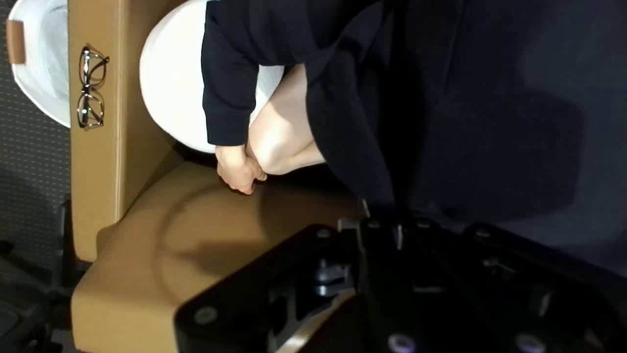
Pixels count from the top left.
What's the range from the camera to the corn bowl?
No corn bowl in this image.
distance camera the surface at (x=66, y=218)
1381 millimeters.
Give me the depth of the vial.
No vial in this image.
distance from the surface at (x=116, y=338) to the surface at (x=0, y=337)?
629 millimeters.
